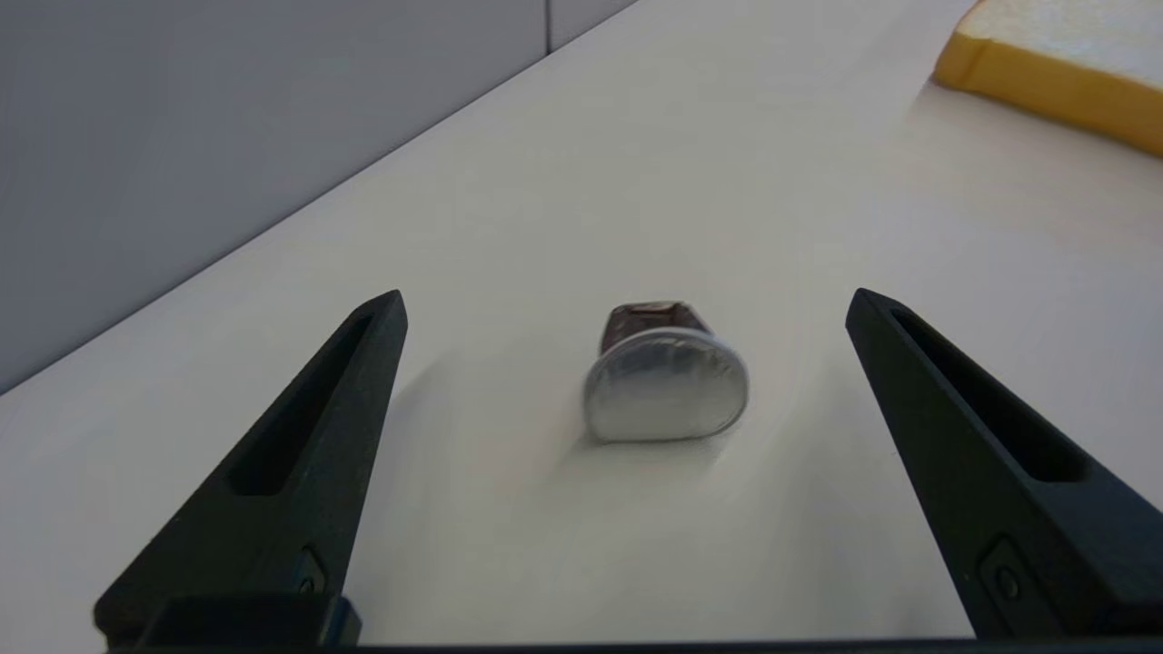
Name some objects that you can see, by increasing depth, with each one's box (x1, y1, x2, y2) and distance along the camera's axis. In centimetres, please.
brown coffee capsule: [583, 302, 748, 441], 12.2 cm
yellow sponge: [934, 0, 1163, 155], 20.6 cm

